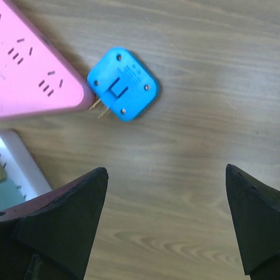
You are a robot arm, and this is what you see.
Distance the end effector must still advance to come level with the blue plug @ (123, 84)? Close to 112 millimeters.
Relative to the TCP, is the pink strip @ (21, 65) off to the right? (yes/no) No.
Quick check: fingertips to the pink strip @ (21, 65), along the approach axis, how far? 119 millimeters forward.
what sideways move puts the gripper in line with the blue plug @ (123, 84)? 45 millimeters left, roughly.
